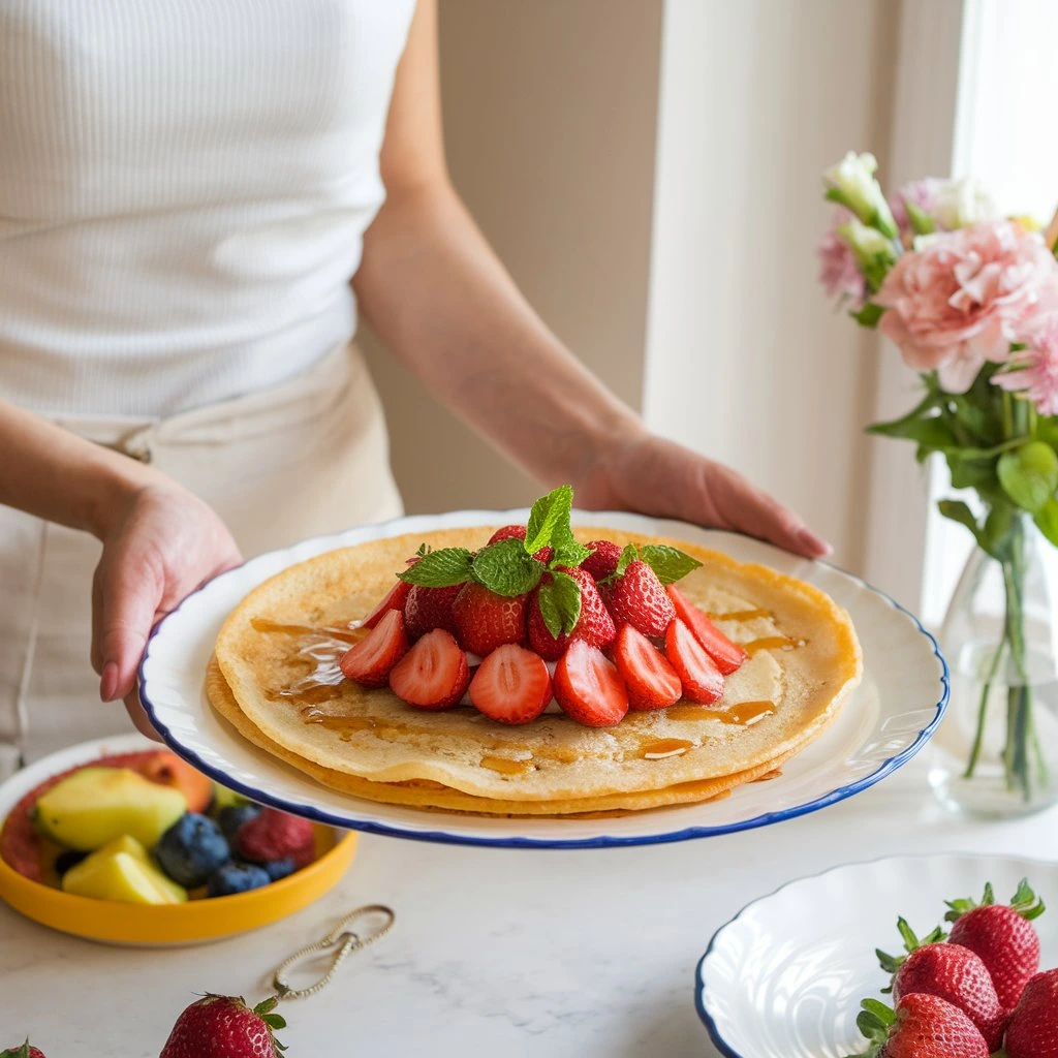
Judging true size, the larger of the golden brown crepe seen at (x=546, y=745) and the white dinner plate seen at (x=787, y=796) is the white dinner plate.
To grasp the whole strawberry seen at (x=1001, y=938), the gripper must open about 4cm.
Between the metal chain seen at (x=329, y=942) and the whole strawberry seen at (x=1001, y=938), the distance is 26cm.
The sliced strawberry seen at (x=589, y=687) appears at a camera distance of 77cm.
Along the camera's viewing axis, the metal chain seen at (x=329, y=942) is 84cm out.
